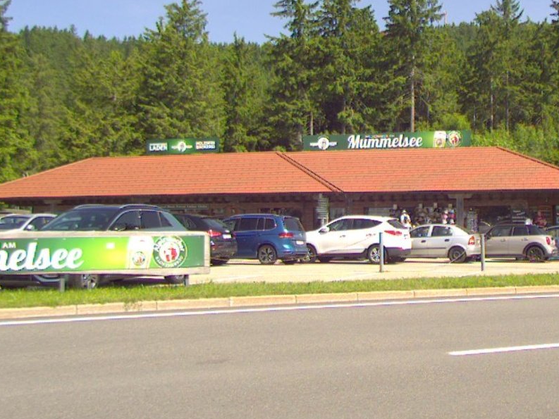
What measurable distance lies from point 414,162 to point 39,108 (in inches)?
1955

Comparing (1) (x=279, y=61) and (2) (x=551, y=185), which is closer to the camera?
(2) (x=551, y=185)

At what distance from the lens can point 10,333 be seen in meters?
7.96

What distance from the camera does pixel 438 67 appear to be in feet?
255

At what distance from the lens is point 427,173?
3973 cm

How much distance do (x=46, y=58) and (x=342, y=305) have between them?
7430 centimetres

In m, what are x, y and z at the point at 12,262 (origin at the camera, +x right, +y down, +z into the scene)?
(-3.61, 0.70, 9.99)

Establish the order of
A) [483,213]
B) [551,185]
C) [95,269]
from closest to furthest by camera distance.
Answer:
[95,269] < [551,185] < [483,213]

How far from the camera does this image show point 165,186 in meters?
43.5

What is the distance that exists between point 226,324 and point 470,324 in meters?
2.96

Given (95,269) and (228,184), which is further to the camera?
(228,184)

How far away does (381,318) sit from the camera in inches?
343

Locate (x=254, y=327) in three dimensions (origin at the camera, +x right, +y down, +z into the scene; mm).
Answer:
(-266, 1310, 8083)

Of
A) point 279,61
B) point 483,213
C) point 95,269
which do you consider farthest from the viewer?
point 279,61

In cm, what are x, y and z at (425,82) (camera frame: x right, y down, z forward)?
(1662, -1377, 7708)

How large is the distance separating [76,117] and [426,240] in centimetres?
4917

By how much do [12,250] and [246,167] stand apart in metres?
34.4

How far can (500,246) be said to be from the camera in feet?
85.4

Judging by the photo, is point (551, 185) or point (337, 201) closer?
point (551, 185)

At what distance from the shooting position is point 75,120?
220ft

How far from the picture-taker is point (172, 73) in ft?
226

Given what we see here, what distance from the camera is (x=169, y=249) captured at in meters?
10.7

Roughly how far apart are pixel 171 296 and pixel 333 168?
110ft
